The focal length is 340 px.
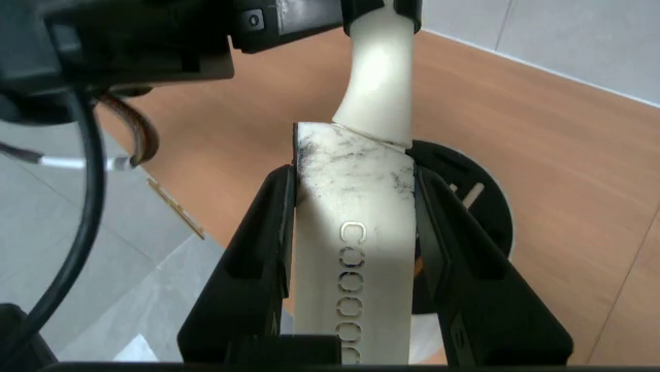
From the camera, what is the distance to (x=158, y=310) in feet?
4.361

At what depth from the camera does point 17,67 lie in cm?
10.6

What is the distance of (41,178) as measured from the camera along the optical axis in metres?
0.874

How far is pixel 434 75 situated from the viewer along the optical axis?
2.063ft

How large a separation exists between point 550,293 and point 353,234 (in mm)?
358

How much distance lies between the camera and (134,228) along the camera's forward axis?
1.175m

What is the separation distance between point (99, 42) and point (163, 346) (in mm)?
1430

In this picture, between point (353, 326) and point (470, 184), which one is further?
point (470, 184)

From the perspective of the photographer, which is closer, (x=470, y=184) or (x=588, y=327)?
(x=470, y=184)

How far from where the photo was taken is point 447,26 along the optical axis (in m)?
0.681

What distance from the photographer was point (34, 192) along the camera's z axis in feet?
2.888

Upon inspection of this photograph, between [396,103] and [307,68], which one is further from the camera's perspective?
[307,68]

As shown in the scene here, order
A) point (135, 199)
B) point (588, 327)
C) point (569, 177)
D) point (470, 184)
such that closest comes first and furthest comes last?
point (470, 184) < point (588, 327) < point (569, 177) < point (135, 199)

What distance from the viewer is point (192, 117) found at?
0.657 meters

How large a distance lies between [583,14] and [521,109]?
0.157m

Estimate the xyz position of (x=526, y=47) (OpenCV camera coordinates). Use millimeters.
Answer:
(354, -245, 601)

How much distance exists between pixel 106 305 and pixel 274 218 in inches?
59.34

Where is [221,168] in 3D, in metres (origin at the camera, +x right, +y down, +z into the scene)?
(-0.179, -0.025, 0.559)

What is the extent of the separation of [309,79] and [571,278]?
53.4cm

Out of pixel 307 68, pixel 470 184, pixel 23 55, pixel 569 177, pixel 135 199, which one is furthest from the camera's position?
pixel 135 199

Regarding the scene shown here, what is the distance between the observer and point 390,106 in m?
0.132

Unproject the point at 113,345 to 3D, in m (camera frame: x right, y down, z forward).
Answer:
(-0.828, 0.622, 1.287)

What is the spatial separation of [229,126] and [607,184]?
1.945ft
